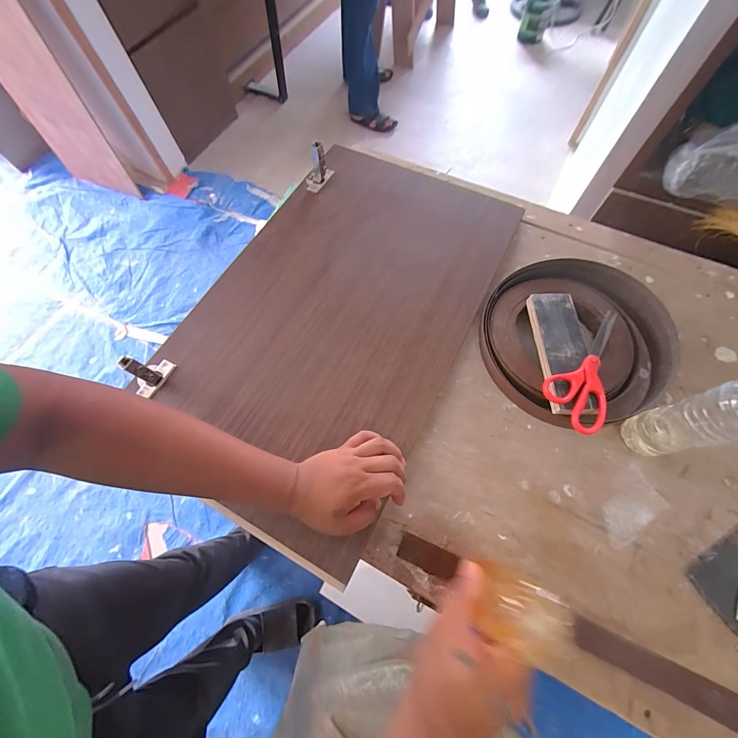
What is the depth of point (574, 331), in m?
0.447
